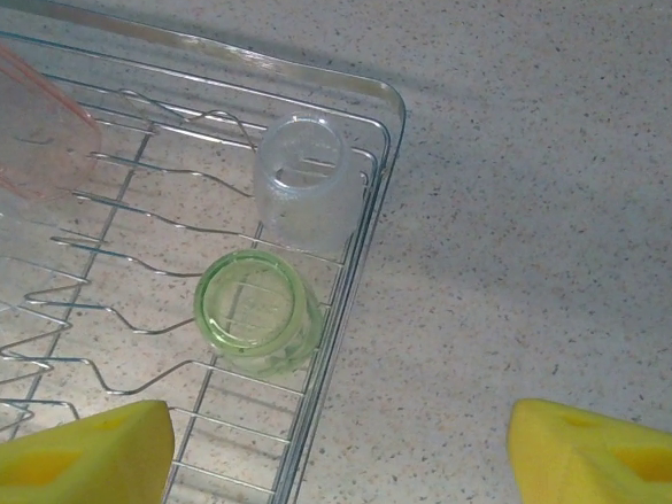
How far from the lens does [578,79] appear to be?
0.377 metres

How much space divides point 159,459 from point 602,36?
0.462 meters

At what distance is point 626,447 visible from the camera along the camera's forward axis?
7.0 cm

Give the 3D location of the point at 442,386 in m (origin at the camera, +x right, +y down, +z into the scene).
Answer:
(0.073, 0.092, 0.308)

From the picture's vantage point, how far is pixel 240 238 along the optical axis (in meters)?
0.344

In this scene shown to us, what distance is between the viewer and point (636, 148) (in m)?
0.357

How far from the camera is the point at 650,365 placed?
1.011 feet

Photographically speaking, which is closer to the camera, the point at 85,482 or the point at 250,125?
the point at 85,482

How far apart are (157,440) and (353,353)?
23.8 cm

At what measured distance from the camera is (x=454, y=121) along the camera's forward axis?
36.8 cm

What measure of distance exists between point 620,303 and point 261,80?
33.1 cm

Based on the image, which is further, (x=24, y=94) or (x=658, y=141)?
(x=658, y=141)

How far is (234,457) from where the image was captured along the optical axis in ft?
0.978

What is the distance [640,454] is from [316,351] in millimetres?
232

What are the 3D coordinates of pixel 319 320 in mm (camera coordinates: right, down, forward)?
(-11, 45, 293)

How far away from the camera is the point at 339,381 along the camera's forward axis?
311mm

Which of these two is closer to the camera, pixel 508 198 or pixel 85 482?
pixel 85 482
